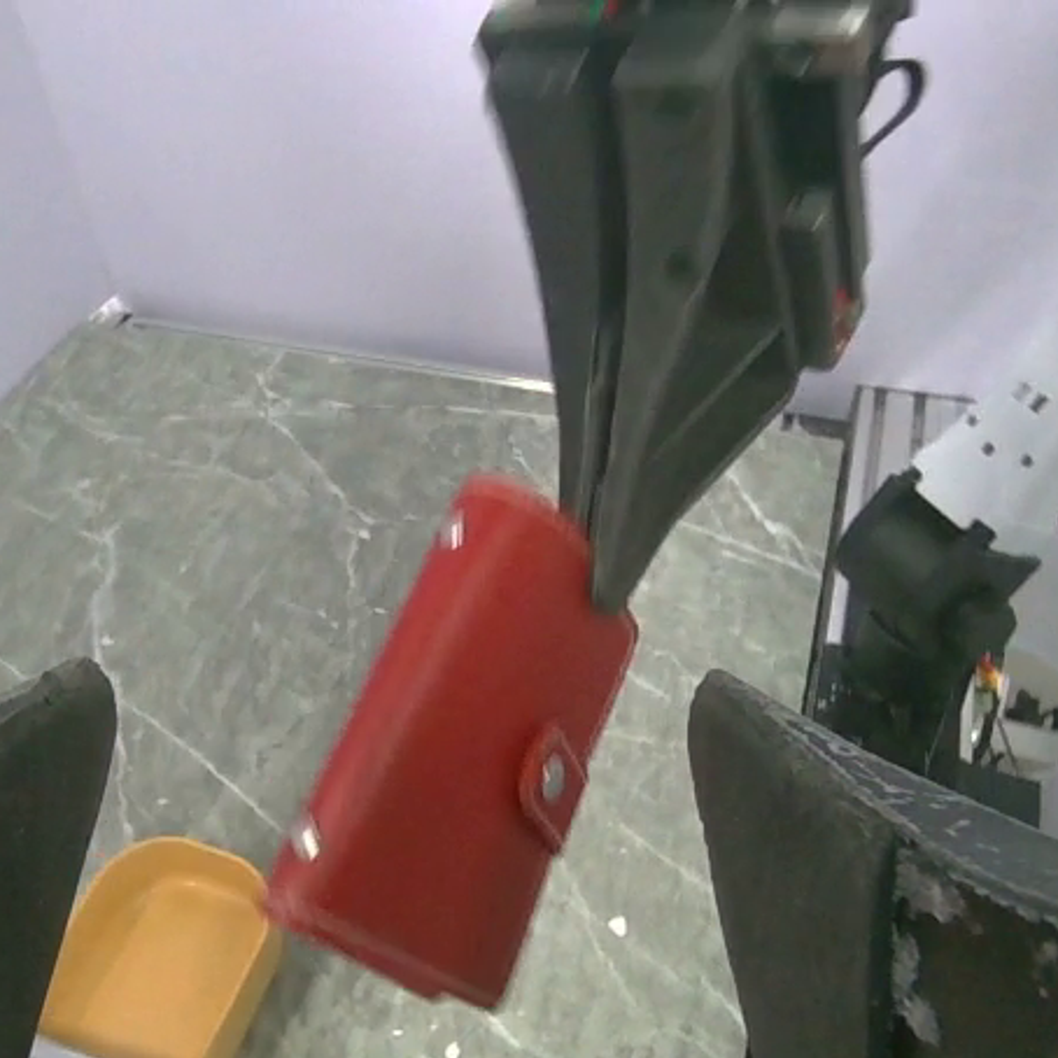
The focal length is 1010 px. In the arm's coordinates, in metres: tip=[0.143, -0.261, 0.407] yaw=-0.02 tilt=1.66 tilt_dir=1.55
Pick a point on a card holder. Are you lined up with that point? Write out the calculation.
Card holder: pixel (467, 746)
Going straight down, the gripper lands at: (443, 938)
Error right in the image ≈ 0.007 m
Error up in the image ≈ 0.030 m
Image right, in the arm's axes = (cos(yaw), sin(yaw)) = (cos(-0.02), sin(-0.02)) = (1.000, -0.020)
Image up, in the arm's axes = (-sin(yaw), cos(yaw)) = (0.020, 1.000)
Move = error right * image right + error up * image up = 0.007 * (1.000, -0.020) + 0.030 * (0.020, 1.000) = (0.008, 0.030) m
New position = tip + move = (0.143, -0.261) + (0.008, 0.030) = (0.151, -0.231) m
Length of the move = sqrt(0.008^2 + 0.030^2) = 0.031 m
Lined up (within 0.02 m)? 0.031 >= 0.02, so no
